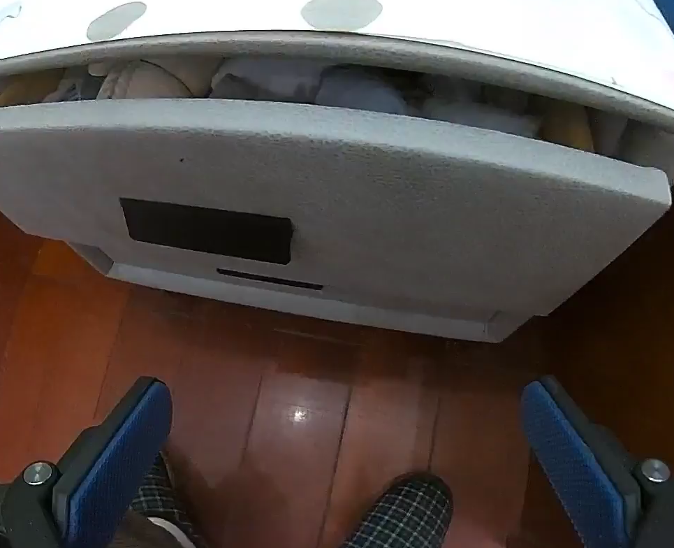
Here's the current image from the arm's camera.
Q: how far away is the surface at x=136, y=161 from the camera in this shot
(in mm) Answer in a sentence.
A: Measured from the camera, the surface at x=136, y=161 is 171 mm away.
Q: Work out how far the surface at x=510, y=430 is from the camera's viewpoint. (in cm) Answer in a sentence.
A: Along the camera's viewing axis, the surface at x=510, y=430 is 48.6 cm out.
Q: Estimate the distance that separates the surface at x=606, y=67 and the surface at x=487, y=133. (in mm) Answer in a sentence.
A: A straight line from the surface at x=606, y=67 to the surface at x=487, y=133 would be 57 mm long.
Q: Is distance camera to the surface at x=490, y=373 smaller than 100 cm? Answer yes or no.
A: yes
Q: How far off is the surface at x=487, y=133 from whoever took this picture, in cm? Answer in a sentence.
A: Seen from the camera, the surface at x=487, y=133 lies at a depth of 13.8 cm.
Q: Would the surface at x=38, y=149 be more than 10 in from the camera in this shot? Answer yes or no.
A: no
